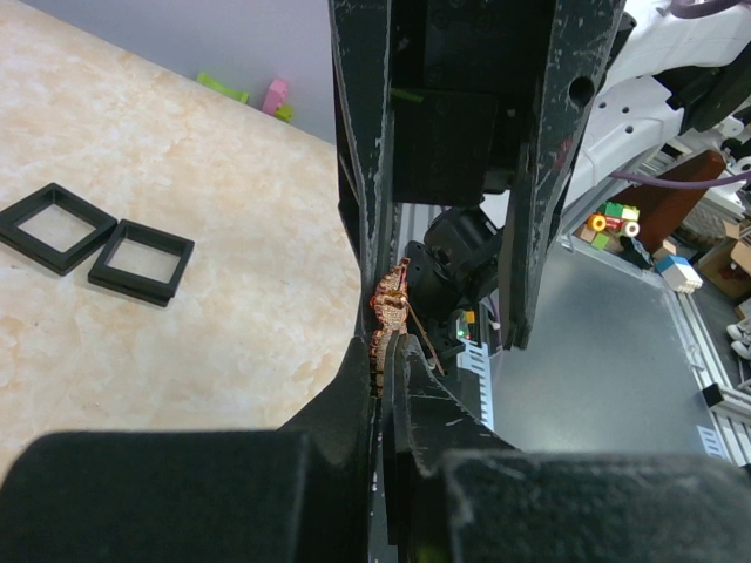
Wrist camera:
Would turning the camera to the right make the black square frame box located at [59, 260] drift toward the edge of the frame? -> yes
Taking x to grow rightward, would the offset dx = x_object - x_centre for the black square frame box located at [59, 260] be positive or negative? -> negative
